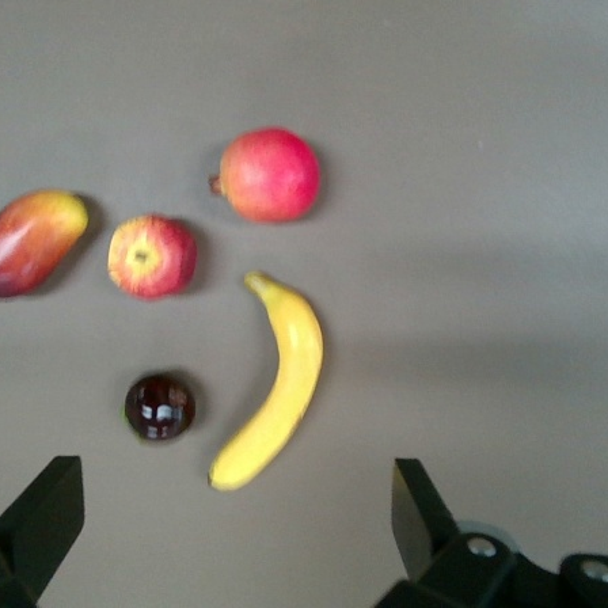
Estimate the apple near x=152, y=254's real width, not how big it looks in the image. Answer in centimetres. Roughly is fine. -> 7 cm
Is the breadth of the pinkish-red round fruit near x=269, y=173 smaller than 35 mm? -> No
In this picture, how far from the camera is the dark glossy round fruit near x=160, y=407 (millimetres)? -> 436 mm
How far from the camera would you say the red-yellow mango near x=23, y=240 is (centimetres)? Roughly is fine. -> 43 cm
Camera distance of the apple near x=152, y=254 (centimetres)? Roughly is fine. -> 41 cm
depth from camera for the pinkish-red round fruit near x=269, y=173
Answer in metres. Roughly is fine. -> 0.39 m
